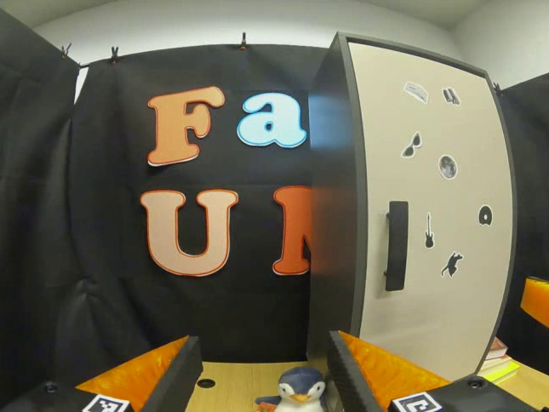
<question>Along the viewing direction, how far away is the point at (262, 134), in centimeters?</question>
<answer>89.8 centimeters or so.</answer>
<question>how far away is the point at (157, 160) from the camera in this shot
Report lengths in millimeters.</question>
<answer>Depth: 857 millimeters.</answer>
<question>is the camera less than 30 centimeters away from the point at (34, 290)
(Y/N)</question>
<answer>N.</answer>
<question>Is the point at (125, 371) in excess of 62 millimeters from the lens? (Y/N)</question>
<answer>Y.</answer>
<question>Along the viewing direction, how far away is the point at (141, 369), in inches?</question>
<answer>Somewhere near 3.7 inches.</answer>
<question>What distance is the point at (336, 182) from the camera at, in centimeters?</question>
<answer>I'd say 49.7 centimeters.</answer>
